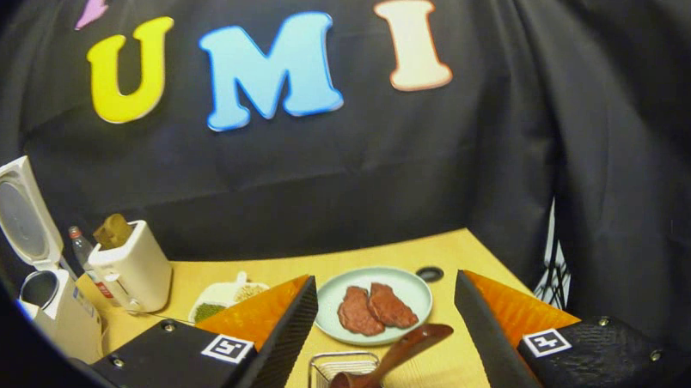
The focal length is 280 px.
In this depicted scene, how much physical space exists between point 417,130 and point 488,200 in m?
0.30

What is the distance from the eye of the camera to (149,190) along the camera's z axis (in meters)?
0.65

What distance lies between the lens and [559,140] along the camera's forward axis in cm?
55.2

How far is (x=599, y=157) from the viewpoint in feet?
1.48

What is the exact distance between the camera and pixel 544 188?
2.060 ft

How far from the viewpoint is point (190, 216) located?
2.254 ft

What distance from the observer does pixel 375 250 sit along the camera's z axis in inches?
24.04

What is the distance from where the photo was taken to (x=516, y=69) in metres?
0.57

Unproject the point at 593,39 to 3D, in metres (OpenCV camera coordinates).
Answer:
(0.598, -0.414, 0.363)

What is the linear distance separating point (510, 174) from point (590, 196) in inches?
9.47

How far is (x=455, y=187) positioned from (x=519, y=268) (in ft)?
1.28

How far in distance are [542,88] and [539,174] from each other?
27.1 centimetres

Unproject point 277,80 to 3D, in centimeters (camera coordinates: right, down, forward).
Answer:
(-17.4, -30.5, 60.9)

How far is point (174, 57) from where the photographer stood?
54.7 centimetres

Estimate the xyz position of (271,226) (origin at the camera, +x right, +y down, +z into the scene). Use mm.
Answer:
(-197, 99, 713)

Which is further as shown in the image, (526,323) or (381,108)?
(381,108)

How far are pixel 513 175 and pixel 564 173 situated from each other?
0.15 metres

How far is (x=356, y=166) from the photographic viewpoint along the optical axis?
2.222ft

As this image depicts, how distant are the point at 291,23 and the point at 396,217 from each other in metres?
0.63
